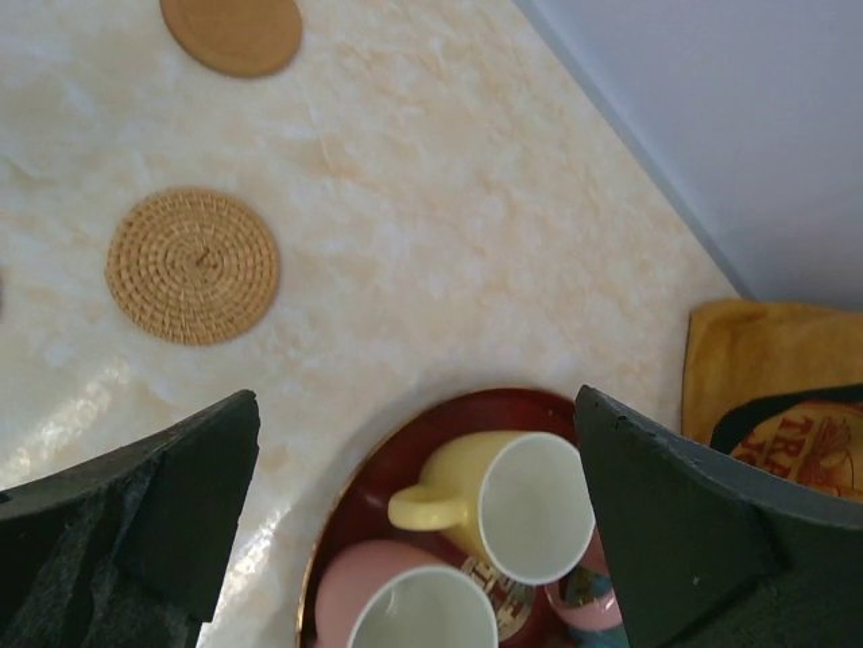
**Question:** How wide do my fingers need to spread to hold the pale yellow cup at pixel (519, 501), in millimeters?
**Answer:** Best guess: 75 mm.

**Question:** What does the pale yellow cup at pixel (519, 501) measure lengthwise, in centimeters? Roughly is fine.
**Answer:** I'd say 11 cm.

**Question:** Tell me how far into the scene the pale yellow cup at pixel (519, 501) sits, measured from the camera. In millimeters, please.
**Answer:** It's 336 mm away.

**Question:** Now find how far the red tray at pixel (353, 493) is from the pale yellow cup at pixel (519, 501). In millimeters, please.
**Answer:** That's roughly 107 mm.

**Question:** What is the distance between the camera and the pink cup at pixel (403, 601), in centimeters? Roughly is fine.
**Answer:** Estimated at 34 cm.

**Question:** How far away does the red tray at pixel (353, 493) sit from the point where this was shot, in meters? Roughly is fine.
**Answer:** 0.34 m from the camera.

